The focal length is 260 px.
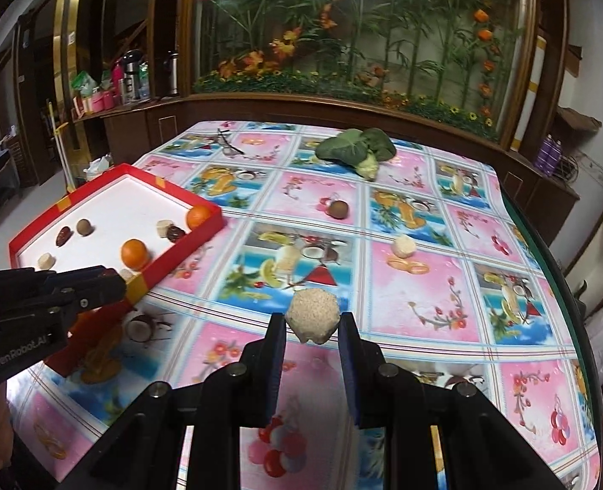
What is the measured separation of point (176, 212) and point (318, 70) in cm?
112.8

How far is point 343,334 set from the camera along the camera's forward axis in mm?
100

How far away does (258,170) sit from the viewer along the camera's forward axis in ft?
1.368

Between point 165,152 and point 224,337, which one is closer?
point 224,337

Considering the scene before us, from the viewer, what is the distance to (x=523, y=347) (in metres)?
0.187

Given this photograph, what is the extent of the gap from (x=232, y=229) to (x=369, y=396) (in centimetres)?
25.9

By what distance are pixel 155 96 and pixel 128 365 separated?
156.0 centimetres

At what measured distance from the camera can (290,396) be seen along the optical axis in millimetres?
163

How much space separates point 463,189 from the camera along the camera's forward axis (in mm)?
439

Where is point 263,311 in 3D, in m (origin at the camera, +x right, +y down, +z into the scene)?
(-0.033, 0.057, 0.217)

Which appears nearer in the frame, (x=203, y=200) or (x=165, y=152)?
(x=203, y=200)

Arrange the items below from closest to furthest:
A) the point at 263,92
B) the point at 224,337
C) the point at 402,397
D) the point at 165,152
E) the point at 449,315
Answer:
the point at 402,397 < the point at 224,337 < the point at 449,315 < the point at 165,152 < the point at 263,92

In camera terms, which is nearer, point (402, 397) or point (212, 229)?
point (402, 397)

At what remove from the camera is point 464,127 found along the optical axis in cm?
100.8

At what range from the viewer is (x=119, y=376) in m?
0.152

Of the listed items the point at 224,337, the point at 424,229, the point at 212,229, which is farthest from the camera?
the point at 424,229

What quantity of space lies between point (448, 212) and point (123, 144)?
1.664m

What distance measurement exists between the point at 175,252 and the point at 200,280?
39 millimetres

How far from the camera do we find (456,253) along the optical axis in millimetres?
295

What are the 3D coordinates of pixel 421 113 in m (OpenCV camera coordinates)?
(0.569, -0.637, 1.041)

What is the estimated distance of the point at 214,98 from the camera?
113.9 centimetres

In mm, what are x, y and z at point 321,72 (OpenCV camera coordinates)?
(88, -841, 1065)

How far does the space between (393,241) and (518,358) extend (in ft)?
0.672
